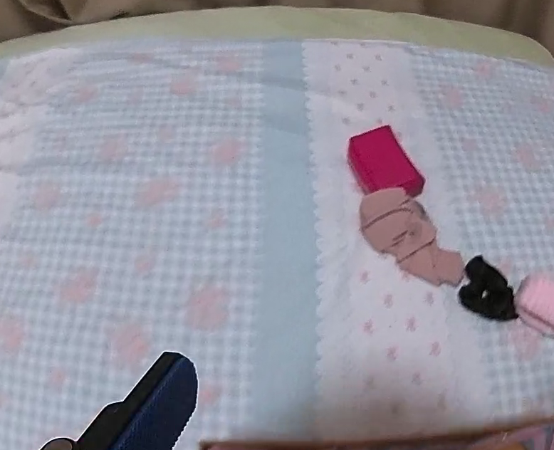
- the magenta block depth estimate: 51.7 centimetres
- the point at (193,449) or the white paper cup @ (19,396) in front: Not in this picture
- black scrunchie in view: Yes
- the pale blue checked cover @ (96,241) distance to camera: 50.7 centimetres
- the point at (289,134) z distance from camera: 59.3 centimetres
